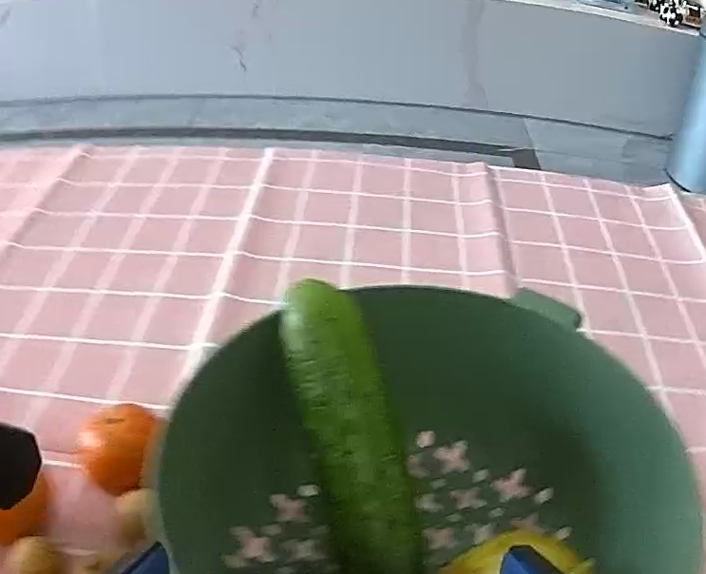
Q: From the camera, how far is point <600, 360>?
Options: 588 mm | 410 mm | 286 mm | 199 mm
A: 286 mm
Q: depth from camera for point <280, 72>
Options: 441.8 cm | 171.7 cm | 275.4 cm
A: 171.7 cm
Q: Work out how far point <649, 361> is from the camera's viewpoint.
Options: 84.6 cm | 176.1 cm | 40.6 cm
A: 40.6 cm
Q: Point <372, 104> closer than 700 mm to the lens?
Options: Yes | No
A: No
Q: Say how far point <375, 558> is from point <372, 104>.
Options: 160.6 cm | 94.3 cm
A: 160.6 cm
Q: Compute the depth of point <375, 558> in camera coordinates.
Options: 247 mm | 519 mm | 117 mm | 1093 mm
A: 247 mm
